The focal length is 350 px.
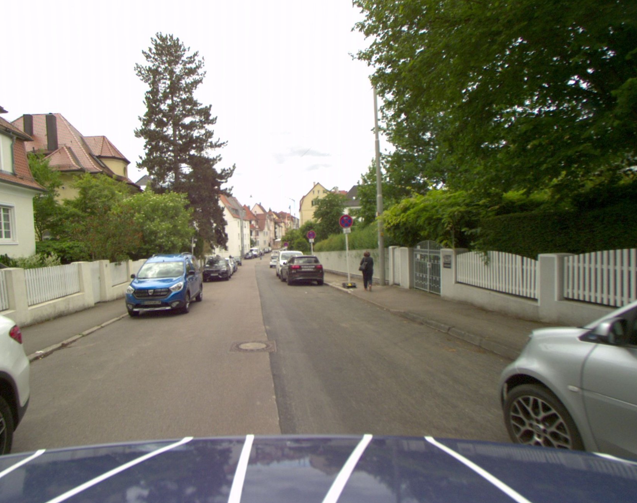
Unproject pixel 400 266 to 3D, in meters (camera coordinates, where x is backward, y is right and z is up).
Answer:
(-14.42, 3.02, -0.61)

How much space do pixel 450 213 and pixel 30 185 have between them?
19019 mm

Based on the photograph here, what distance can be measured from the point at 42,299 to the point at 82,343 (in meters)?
3.03

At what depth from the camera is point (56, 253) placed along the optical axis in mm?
16678

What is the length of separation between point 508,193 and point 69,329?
10357 millimetres

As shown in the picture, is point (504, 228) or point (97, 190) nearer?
point (504, 228)

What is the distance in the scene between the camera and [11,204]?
1437 cm

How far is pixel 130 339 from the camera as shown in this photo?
693 cm

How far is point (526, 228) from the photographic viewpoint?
29.0ft

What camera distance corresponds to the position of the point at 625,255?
6.83 meters

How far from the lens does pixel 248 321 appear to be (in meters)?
9.17

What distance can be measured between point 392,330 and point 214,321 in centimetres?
441

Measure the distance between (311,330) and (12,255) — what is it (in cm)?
1583

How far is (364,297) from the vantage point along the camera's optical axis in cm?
1426

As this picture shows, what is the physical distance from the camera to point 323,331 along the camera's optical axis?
817 centimetres

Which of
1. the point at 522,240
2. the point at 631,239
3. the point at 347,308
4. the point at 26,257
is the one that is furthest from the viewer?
the point at 26,257

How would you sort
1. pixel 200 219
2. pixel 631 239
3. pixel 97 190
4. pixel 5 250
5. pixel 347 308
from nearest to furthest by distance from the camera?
pixel 631 239 < pixel 347 308 < pixel 5 250 < pixel 97 190 < pixel 200 219

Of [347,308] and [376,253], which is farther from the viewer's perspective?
[376,253]

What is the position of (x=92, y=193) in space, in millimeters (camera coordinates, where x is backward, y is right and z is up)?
(-19336, -13923, 3619)

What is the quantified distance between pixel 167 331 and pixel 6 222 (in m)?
13.8

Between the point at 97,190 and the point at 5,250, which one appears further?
the point at 97,190

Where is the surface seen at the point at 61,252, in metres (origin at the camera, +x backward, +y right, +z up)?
(-16.23, -13.59, -0.03)

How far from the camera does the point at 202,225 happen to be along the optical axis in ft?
101
